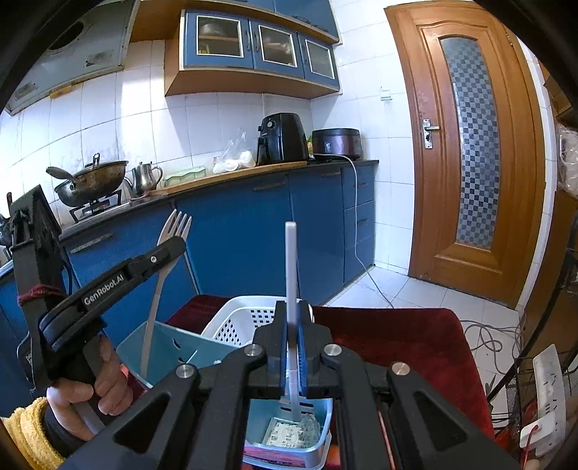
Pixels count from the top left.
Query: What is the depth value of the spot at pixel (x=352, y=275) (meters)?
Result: approx. 1.416 m
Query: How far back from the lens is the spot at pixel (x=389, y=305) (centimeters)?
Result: approx. 118.7 cm
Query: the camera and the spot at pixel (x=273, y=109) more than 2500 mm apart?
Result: no
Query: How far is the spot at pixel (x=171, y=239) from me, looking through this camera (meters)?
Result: approx. 0.180 m
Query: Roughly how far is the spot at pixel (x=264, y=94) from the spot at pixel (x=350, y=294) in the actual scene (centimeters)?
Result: approx. 142.9 cm
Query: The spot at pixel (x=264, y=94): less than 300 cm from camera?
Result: yes
